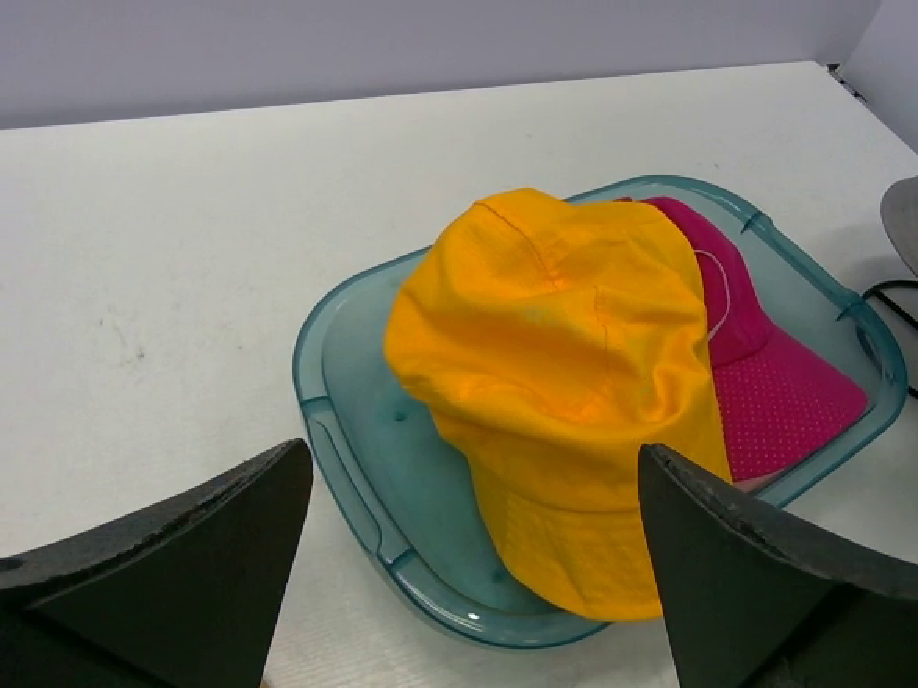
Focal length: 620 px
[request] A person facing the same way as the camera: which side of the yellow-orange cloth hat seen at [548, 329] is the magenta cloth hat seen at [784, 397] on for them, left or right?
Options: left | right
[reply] right
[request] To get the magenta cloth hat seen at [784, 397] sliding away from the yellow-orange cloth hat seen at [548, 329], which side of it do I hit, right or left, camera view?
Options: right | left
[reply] left
